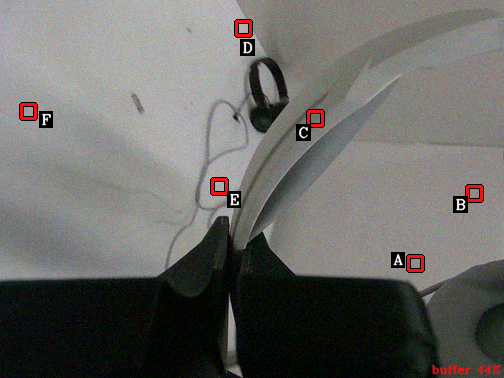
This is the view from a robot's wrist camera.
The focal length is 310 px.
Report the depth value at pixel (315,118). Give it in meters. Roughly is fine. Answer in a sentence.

Pixel (315,118) lies at roughly 0.09 metres from the camera.

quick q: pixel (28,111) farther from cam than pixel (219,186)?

no

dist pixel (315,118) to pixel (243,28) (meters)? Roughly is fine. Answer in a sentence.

The Euclidean distance from pixel (315,118) to pixel (243,28) measures 0.64 metres.

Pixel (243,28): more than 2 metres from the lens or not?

no

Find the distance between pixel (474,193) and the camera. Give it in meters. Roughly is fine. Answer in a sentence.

Relative to the camera, pixel (474,193) sits at a depth of 0.78 metres.

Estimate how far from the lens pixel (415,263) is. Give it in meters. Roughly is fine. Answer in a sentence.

The camera sees pixel (415,263) at a depth of 0.78 metres.

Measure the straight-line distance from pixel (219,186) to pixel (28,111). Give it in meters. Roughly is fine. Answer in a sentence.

From pixel (219,186) to pixel (28,111) it is 0.37 metres.

